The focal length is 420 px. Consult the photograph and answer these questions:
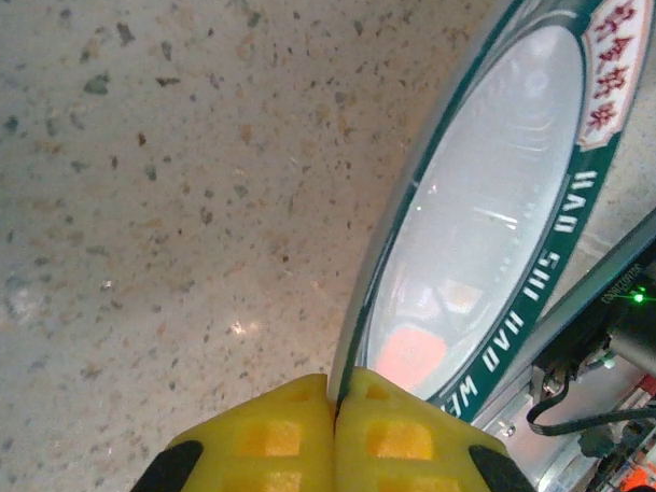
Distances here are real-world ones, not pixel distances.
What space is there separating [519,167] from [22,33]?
6.03 inches

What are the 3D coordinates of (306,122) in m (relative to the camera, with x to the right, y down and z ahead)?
(-0.005, -0.029, 0.099)

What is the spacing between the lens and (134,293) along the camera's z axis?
94mm

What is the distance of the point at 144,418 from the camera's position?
113mm

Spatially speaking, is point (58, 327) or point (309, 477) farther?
point (58, 327)

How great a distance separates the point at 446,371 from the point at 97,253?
163 millimetres

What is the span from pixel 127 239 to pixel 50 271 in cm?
1.5

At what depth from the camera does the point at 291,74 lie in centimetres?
9.1

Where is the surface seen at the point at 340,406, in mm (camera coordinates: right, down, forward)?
(2, 29, 74)

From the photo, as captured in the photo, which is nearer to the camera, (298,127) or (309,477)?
(309,477)

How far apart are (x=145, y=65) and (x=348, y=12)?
4.5 centimetres

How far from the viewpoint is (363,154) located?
0.114 meters

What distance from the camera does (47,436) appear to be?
0.098 metres

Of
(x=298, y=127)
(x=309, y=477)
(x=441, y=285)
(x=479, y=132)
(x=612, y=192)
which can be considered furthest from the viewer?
(x=612, y=192)

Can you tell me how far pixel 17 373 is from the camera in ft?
0.286

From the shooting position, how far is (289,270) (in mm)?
118

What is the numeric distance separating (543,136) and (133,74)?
143mm

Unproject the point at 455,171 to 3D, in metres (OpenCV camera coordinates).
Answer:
(0.042, -0.025, 0.139)

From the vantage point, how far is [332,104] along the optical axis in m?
0.101

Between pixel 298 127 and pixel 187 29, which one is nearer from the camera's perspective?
pixel 187 29

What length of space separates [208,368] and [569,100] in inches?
6.07

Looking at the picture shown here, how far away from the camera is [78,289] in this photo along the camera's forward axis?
0.086 metres

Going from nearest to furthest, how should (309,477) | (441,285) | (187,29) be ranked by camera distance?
(309,477) < (187,29) < (441,285)
